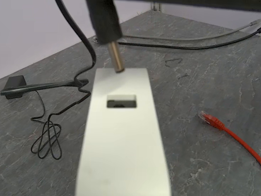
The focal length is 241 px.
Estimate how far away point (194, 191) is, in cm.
31.6
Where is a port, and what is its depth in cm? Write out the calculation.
Pixel: (121, 101)
Edge pixels: (106, 102), (136, 101)
Apparent size = √((136 − 106)² + (102 − 101)²) = 30 px
Actual size ≈ 1.1 cm
Depth = focal length × actual size / apparent size = 241 × 1.1 / 30 = 8.8 cm
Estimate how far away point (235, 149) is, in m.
0.359
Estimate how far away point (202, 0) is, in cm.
6.6
